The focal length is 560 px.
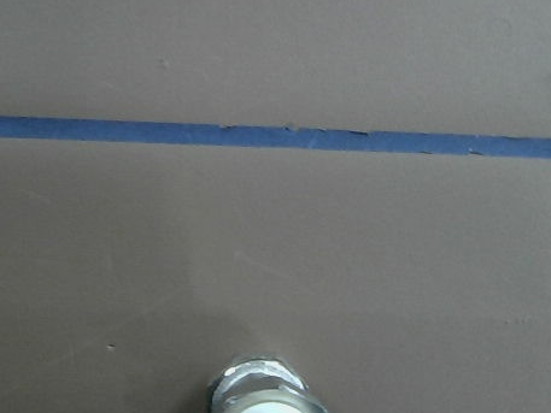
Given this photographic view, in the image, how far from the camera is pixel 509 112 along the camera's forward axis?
27.4cm

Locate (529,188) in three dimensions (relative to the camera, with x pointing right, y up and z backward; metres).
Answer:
(0.121, 0.009, -0.272)

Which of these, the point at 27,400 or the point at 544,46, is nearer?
the point at 27,400

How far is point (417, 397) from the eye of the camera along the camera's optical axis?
0.847 ft

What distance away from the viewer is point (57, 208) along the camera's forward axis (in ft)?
0.82

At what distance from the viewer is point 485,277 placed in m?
0.27

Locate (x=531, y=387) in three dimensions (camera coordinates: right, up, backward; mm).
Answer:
(117, -83, -264)

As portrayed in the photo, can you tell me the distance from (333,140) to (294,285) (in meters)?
0.07

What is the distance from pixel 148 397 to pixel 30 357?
5.5 cm

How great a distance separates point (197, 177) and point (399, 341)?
12.0cm

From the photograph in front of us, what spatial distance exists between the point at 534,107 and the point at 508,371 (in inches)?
4.94

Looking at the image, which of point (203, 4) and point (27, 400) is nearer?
point (27, 400)

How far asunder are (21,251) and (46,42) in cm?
9.7

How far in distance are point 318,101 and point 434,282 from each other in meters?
0.10

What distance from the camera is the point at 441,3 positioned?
0.28 metres

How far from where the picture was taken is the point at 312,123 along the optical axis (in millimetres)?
265

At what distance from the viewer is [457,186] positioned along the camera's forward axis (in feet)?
0.88

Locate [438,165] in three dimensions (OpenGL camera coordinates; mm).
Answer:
(77, 19, -269)

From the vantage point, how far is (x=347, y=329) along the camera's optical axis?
0.26 metres

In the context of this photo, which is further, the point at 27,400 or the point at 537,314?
the point at 537,314

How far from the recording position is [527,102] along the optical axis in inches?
10.83
